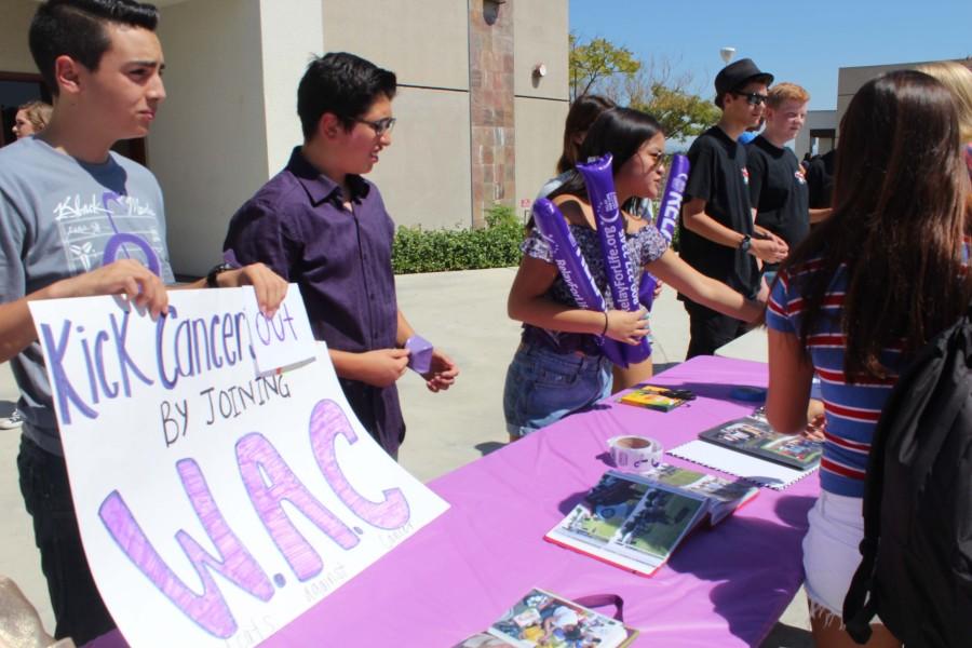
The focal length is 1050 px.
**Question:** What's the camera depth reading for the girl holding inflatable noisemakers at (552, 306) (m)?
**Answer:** Depth: 2.74 metres.

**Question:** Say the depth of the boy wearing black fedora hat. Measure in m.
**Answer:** Around 4.04 metres.

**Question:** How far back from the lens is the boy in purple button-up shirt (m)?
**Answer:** Around 2.39 metres.

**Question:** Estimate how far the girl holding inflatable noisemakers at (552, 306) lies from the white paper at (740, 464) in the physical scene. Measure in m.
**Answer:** approx 0.64 metres

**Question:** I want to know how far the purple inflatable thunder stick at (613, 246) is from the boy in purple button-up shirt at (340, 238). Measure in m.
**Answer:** Close to 0.73 metres.

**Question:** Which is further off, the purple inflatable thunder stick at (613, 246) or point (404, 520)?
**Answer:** I'd go with the purple inflatable thunder stick at (613, 246).

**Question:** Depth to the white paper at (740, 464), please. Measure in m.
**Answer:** 2.42 metres or so.

